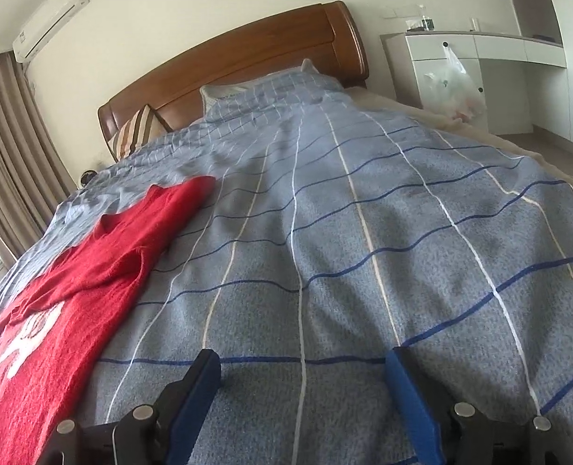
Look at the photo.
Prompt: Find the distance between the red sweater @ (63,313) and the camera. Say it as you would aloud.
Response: twenty-two centimetres

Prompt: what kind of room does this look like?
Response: a bedroom

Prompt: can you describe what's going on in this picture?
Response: a gripper is reaching in over a bed with a wooden headboard and a grey-blue cover patterned with wavy blue and pale lines. a red piece of clothing lies on the left side of the bed, with a striped pillow further back. there's a white desk with drawers in the background, with a plastic bag hanging from it.

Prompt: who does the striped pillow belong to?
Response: i can't tell from the photo who owns it.

